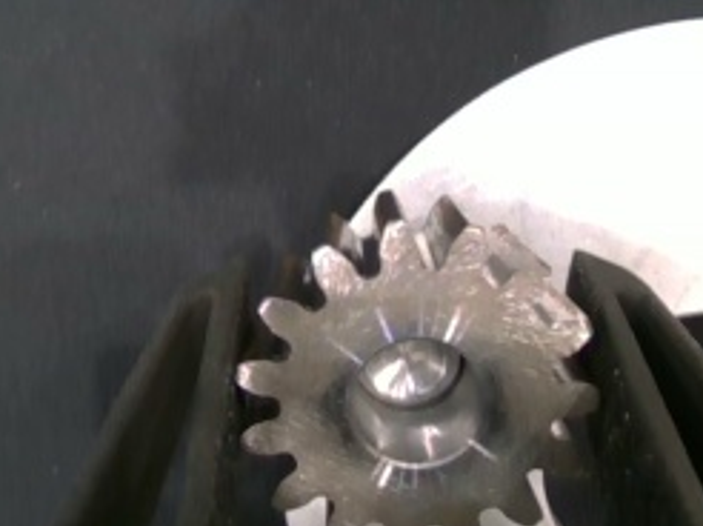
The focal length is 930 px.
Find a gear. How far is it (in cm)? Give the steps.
Location: (430, 395)
Edge pixels: (261, 306), (562, 464)
Size in the image = sqrt((562 - 261)**2 + (464 - 306)**2) = 340 px
Physical size ~ 3.8 cm
Depth = focal length * physical size / size in the image = 930 * 3.8 / 340 = 10.4 cm
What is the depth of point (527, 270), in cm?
9.9
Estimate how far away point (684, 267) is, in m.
0.143
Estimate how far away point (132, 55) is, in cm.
15.1
